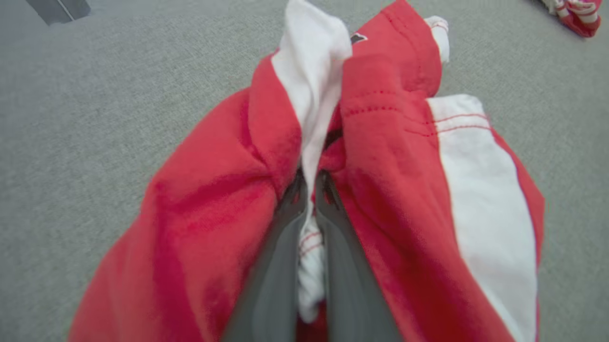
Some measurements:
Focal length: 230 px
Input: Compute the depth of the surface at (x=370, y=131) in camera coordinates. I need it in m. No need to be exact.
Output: roughly 0.08 metres
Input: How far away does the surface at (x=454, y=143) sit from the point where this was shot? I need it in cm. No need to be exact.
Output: roughly 9 centimetres
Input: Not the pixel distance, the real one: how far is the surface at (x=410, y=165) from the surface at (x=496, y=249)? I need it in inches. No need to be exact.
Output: roughly 2 inches
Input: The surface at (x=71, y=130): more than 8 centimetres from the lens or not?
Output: yes
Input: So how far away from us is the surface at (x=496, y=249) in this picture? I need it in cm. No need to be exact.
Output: roughly 8 centimetres
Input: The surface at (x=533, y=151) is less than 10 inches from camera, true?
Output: yes
